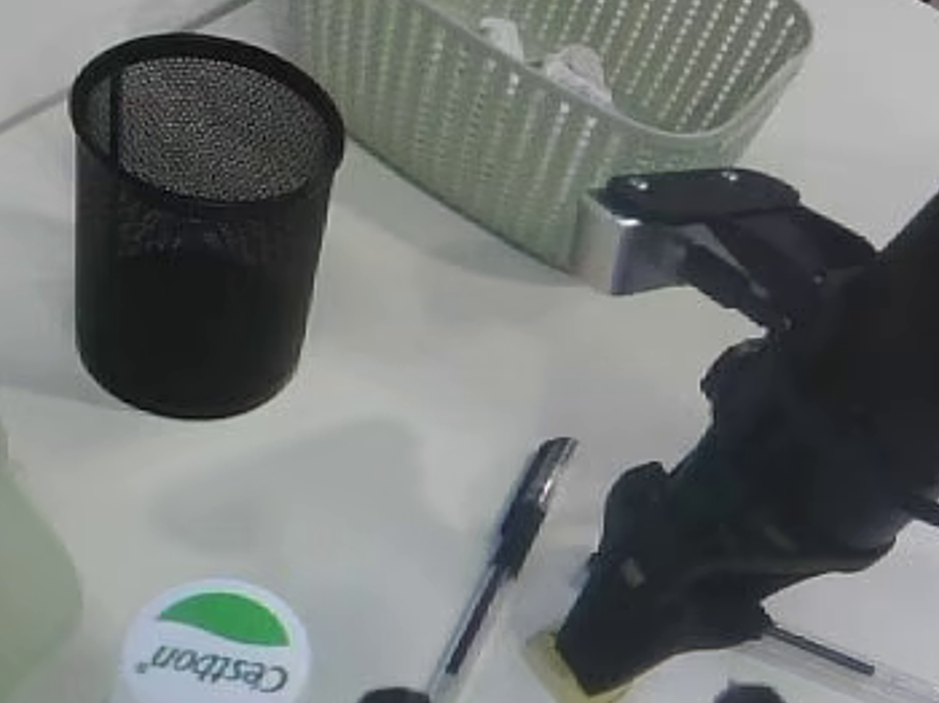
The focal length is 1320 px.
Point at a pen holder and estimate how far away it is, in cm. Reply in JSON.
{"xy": [207, 224], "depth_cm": 40.1}
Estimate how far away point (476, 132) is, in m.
0.53
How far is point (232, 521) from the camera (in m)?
0.45
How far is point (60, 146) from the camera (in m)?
0.54
